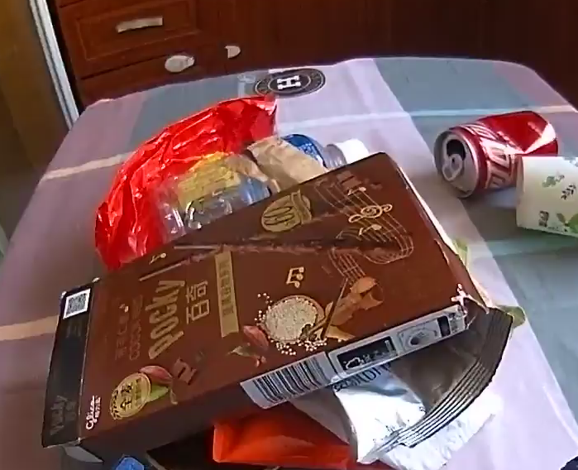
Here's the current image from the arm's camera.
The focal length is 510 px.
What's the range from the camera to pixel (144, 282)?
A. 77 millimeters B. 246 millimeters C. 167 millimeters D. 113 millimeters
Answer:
B
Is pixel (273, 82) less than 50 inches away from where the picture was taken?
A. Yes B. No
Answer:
A
